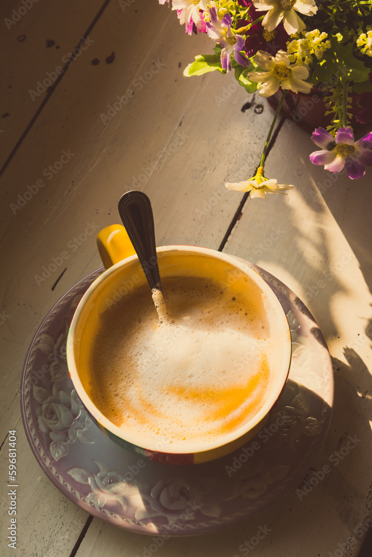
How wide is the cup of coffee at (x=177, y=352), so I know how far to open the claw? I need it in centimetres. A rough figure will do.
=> Probably around 10 cm.
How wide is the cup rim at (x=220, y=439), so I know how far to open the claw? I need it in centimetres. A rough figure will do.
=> Probably around 10 cm.
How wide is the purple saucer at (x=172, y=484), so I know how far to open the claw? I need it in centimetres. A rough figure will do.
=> Probably around 14 cm.
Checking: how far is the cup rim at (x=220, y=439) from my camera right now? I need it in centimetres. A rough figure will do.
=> Around 29 cm.
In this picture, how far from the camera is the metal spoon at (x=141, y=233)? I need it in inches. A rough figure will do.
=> 12 in.
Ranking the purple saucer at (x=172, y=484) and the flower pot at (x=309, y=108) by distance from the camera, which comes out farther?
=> The farther one is the flower pot.
